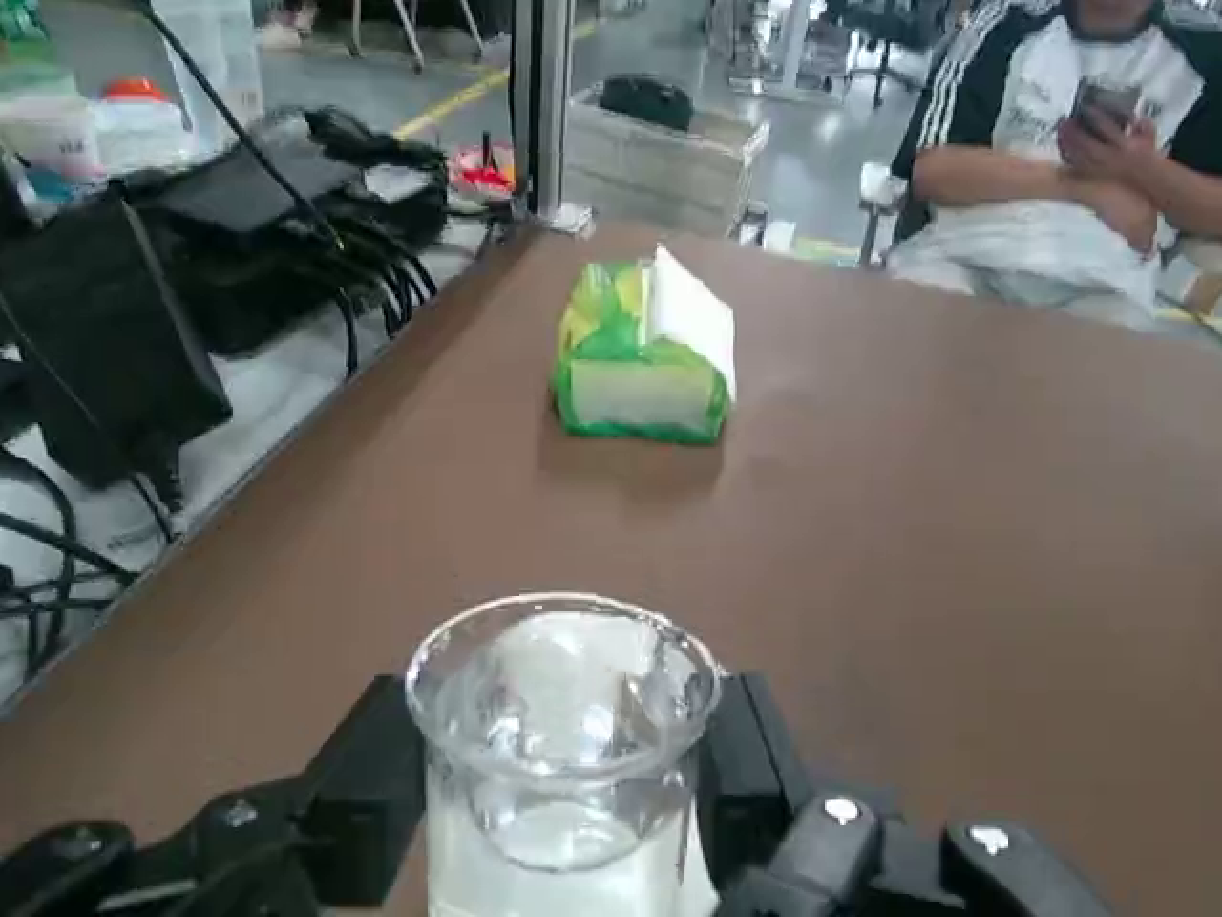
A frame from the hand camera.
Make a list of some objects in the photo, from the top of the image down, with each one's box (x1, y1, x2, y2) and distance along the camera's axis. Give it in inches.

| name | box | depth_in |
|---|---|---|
| smartphone | [1071, 78, 1140, 134] | 39.7 |
| white plastic container | [563, 84, 769, 235] | 64.0 |
| black power adapter | [147, 139, 361, 250] | 21.0 |
| black power adapter | [0, 193, 231, 508] | 15.6 |
| green tissue pack | [552, 246, 737, 443] | 16.8 |

